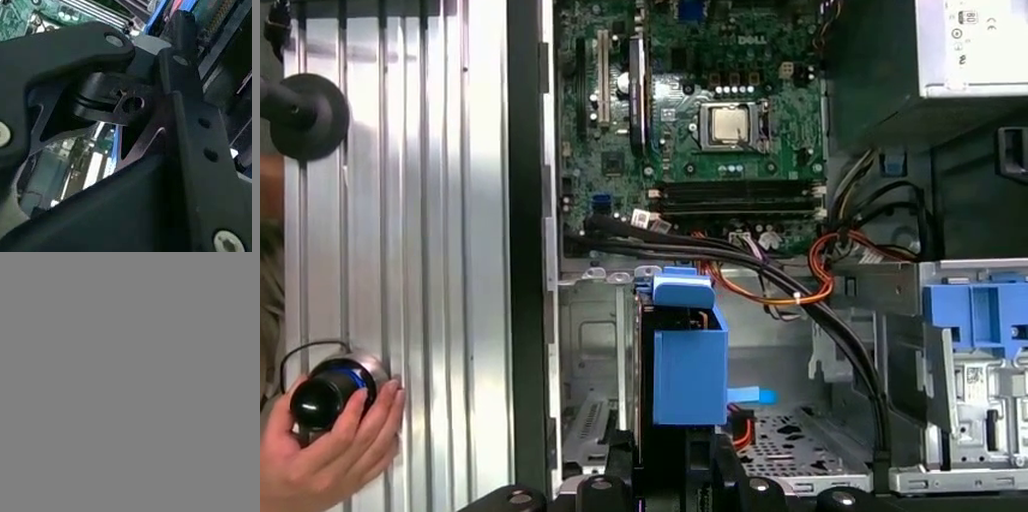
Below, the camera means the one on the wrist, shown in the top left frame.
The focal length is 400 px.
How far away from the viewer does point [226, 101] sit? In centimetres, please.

13.9 cm

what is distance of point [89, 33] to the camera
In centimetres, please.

11.0 cm

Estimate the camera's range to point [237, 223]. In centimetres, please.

7.0 cm

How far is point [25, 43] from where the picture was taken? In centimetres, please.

9.6 cm

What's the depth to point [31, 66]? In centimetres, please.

9.0 cm

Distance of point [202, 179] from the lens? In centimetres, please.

7.6 cm

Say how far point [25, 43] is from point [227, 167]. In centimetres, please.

5.4 cm

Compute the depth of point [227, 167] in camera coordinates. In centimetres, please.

8.2 cm

